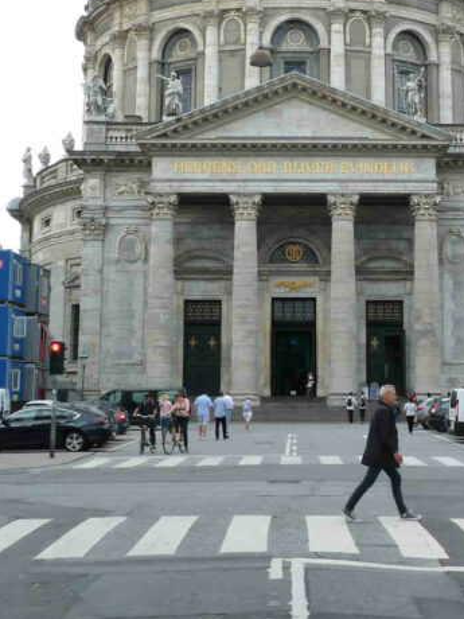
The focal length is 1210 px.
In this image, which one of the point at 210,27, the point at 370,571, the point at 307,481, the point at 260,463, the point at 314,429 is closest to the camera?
the point at 370,571

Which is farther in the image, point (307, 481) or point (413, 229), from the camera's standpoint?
point (413, 229)

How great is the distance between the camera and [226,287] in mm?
62061

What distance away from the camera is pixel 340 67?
67742mm

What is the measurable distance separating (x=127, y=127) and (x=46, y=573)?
174 feet

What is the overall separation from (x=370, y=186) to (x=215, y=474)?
111 ft

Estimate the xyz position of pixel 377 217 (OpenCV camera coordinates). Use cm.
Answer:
(750, -475, 6193)

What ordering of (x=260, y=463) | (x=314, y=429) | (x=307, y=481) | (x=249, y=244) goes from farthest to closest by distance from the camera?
(x=249, y=244) → (x=314, y=429) → (x=260, y=463) → (x=307, y=481)

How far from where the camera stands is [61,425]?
3823 cm

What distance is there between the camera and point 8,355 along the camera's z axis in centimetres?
6128

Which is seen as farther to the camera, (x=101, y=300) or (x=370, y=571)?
(x=101, y=300)

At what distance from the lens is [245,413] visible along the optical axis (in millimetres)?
49780

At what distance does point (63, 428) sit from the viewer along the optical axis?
3826 centimetres

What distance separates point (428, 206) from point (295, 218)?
7.54 meters

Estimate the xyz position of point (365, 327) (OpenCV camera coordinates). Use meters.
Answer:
(6.88, 0.94, 62.26)

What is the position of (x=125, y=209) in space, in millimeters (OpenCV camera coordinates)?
(-5471, -5196, 62853)

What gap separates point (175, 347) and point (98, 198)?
875 centimetres

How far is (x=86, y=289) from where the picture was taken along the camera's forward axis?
2460 inches

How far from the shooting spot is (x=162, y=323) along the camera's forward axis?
192ft

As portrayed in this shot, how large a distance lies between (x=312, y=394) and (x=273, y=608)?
5041cm

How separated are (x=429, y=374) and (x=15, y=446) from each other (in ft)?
80.6

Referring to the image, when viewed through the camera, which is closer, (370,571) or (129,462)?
(370,571)

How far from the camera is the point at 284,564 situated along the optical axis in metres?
12.8
